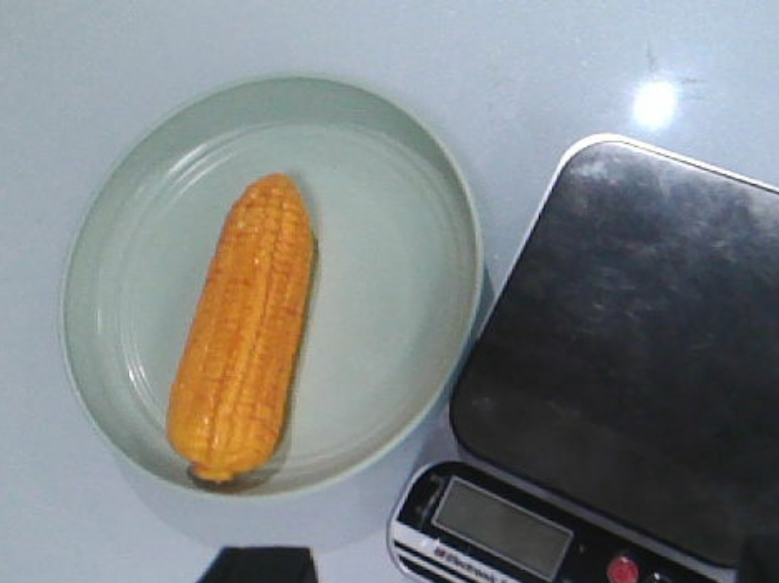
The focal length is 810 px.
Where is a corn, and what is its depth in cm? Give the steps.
Position in the image: (231, 390)
Edges: (212, 481), (274, 174)
Apparent size = sqrt((274 - 212)^2 + (481 - 174)^2) = 313 px
True size: about 13.4 cm
Distance from the camera = focal length * true size / apparent size = 810 * 13.4 / 313 = 34.7 cm
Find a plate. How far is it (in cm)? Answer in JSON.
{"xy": [396, 227], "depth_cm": 37.5}
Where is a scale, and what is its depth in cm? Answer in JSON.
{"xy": [668, 356], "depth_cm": 31.0}
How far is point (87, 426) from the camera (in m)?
0.394
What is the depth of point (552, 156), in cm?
37.5
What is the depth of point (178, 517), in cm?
37.5
